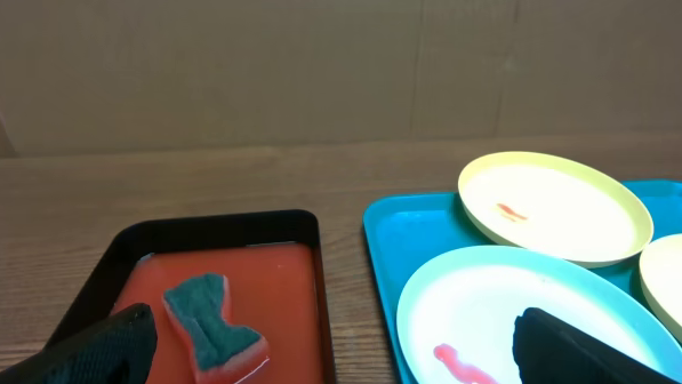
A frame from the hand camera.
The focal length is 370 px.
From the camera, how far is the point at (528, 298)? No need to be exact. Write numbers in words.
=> Thirty-one centimetres.
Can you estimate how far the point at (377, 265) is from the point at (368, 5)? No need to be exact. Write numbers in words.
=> Thirty-eight centimetres.
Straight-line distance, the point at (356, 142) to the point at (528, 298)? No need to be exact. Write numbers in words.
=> Thirty-eight centimetres.
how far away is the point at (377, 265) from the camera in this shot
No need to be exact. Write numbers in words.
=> Thirty-four centimetres.
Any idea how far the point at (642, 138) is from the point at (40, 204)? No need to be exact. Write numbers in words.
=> Eighty-nine centimetres.
